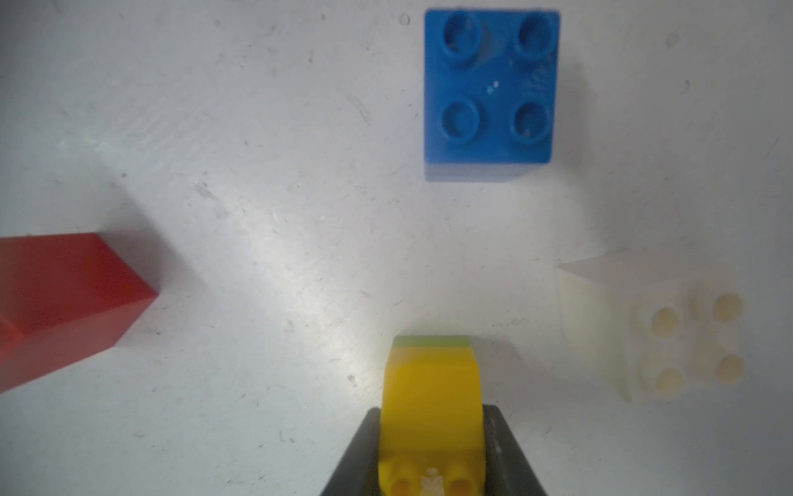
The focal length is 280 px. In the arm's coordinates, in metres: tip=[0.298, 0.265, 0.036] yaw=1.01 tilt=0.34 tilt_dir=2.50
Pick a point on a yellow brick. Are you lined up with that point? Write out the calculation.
Yellow brick: pixel (430, 386)
Going straight down, the gripper lands at: (418, 414)
Offset right in the image ≈ 0.003 m
Offset up in the image ≈ 0.015 m
Image right, in the arm's axes = (cos(yaw), sin(yaw)) = (cos(1.01), sin(1.01)) = (0.532, 0.847)
Image up, in the arm's axes = (-sin(yaw), cos(yaw)) = (-0.847, 0.532)
Move = offset right × image right + offset up × image up = 0.003 × (0.532, 0.847) + 0.015 × (-0.847, 0.532) = (-0.011, 0.011) m
Target = tip + move = (0.298, 0.265) + (-0.011, 0.011) = (0.287, 0.276) m
Length of the move = √((-0.011)² + 0.011²) = 0.016 m
Lined up (within 0.02 m)? 0.016 < 0.02, so yes
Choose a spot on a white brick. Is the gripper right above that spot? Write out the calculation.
White brick: pixel (652, 326)
Going straight down, the gripper lands at: (418, 414)
Offset right in the image ≈ 0.060 m
Offset up in the image ≈ 0.036 m
Image right, in the arm's axes = (cos(yaw), sin(yaw)) = (cos(1.01), sin(1.01)) = (0.532, 0.847)
Image up, in the arm's axes = (-sin(yaw), cos(yaw)) = (-0.847, 0.532)
Move = offset right × image right + offset up × image up = 0.060 × (0.532, 0.847) + 0.036 × (-0.847, 0.532) = (0.001, 0.070) m
Target = tip + move = (0.298, 0.265) + (0.001, 0.070) = (0.299, 0.335) m
Length of the move = √(0.001² + 0.070²) = 0.070 m
Lined up (within 0.02 m)? 0.070 ≥ 0.02, so no
